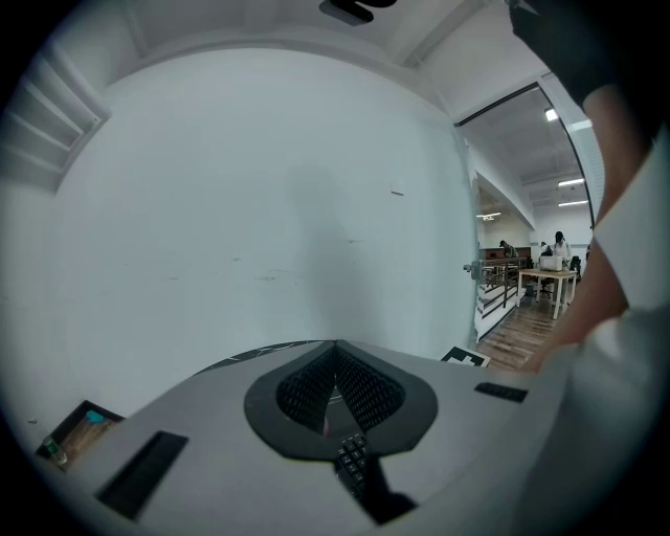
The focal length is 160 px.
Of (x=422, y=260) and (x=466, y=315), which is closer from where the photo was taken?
(x=422, y=260)

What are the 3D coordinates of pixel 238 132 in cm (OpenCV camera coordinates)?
(-41.4, -58.3, 49.2)

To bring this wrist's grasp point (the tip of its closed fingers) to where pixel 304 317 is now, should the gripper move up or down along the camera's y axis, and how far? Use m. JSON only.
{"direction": "down", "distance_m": 0.159}

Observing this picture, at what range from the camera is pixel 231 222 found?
0.528m

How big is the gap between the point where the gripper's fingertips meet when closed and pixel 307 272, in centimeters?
54.3

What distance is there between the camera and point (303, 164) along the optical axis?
0.604 metres

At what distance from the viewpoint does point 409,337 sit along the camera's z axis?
858 millimetres

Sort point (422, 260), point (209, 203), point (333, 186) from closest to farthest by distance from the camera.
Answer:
point (209, 203), point (333, 186), point (422, 260)

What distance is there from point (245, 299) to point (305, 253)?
29.9cm

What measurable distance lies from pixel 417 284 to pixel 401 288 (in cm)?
12.6

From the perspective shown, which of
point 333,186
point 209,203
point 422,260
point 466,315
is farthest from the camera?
point 466,315

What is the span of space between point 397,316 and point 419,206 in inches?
25.63

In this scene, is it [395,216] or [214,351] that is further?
[395,216]

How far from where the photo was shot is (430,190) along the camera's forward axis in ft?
2.858

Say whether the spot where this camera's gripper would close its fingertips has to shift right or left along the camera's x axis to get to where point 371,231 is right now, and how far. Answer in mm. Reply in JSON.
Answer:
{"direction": "right", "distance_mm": 167}

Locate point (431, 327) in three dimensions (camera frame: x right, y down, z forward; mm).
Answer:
(658, 404, 930)

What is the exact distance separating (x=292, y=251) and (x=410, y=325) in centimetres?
78.0

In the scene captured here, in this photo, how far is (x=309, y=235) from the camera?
0.634 m

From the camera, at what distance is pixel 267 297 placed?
0.590 meters

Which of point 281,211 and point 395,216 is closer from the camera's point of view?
point 281,211

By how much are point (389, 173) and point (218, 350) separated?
1173 mm

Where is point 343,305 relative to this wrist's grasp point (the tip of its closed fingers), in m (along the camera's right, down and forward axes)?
(0.035, 0.118, 0.589)

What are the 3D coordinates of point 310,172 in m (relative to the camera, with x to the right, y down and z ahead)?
(-0.103, -0.411, 0.617)

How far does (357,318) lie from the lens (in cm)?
72.5

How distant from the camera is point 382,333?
782 mm

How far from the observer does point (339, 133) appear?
0.647 meters

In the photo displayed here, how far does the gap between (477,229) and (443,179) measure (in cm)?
60.7
